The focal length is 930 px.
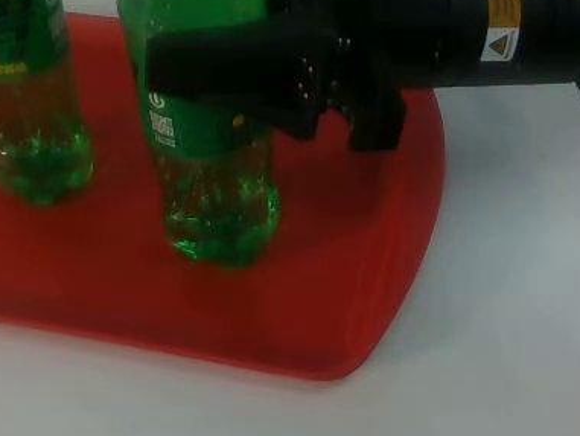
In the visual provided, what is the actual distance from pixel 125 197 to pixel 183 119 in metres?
0.14

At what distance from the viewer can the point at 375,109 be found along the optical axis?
15.75 inches

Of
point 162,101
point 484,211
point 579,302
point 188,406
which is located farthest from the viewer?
point 484,211

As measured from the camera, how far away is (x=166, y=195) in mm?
477

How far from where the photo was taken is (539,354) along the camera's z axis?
474 millimetres

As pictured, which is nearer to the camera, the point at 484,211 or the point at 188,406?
the point at 188,406

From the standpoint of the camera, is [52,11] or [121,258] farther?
[121,258]

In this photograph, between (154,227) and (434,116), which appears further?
(434,116)

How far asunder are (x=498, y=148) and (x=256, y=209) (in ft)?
0.57

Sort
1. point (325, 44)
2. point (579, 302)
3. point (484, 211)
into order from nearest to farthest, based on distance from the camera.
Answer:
point (325, 44) → point (579, 302) → point (484, 211)

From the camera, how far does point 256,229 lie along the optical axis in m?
0.49

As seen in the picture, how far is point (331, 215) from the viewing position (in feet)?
1.75

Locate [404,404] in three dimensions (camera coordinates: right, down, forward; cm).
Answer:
(5.5, 9.0, 45.2)

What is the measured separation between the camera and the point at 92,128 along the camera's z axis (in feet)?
1.91

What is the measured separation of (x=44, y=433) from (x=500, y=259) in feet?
0.84

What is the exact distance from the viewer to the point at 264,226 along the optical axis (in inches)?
19.55

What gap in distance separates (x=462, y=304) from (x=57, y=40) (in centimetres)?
24.9

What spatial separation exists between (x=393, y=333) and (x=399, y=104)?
131 mm

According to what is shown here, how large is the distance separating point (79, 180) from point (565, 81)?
0.27 meters

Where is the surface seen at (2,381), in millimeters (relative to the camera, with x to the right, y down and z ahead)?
(-143, 82, 457)

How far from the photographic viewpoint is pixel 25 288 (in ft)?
1.62

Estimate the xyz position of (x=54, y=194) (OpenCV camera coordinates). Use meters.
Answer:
(-0.136, -0.014, 0.532)

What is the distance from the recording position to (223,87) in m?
0.38
